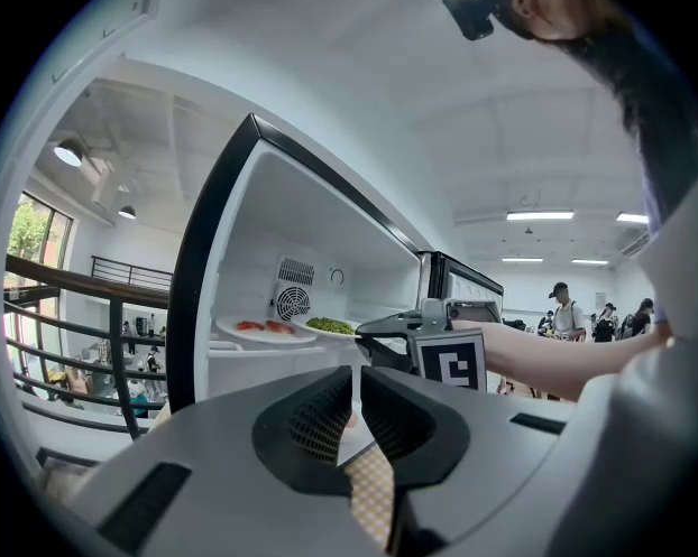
Q: Give me the depth of point x=401, y=261. (in centimetres) No need to be exact. Tell me briefly.
A: I'd estimate 38 centimetres.
Q: what is distance of point x=460, y=179 to the camera
(in centimetres) No need to be exact. Tell me briefly.
A: Maybe 263 centimetres.
Q: I need the actual distance from point x=379, y=228 to point x=401, y=261, not the on-screen one. (in centimetres) No need to be exact. Tell me briefly.
A: Roughly 15 centimetres in a straight line.
Q: How far from point x=460, y=179 is point x=403, y=222? (in centimetres) No need to be exact. Tell me briefly.
A: It comes to 195 centimetres.
Q: the depth at point x=313, y=230? (in centimetres) No need to be exact. Tell me briefly.
A: Around 29 centimetres.
Q: Distance to point x=403, y=222 exceeds distance to point x=379, y=228 by how much? (in centimetres) No need to be exact. Tell me briefly.
A: Depth difference is 180 centimetres.
Q: Depth estimate for point x=485, y=287, please. (in centimetres) No need to be exact. Tell me briefly.
A: Around 45 centimetres.
